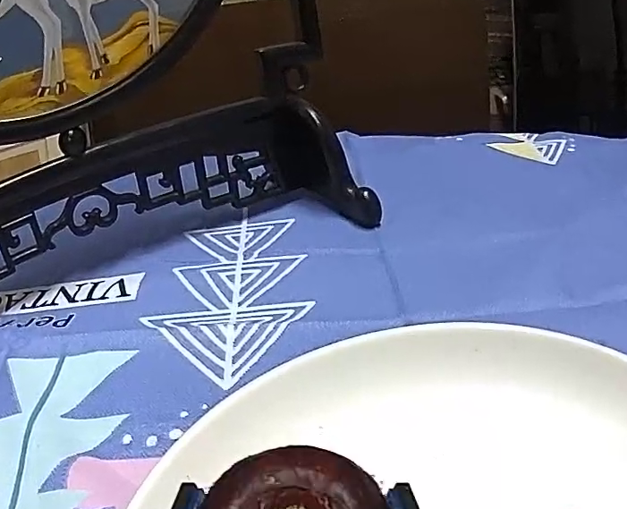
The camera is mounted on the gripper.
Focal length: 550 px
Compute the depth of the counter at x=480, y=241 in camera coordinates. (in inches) Close to 15.1 in.
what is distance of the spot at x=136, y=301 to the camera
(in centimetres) The depth is 34.9 cm.
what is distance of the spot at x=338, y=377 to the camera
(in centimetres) Close to 22.6 cm.
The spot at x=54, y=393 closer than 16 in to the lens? Yes
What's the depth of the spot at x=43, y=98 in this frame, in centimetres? I'd estimate 32.0 cm.
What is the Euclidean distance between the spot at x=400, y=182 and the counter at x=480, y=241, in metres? roughly 0.121 m
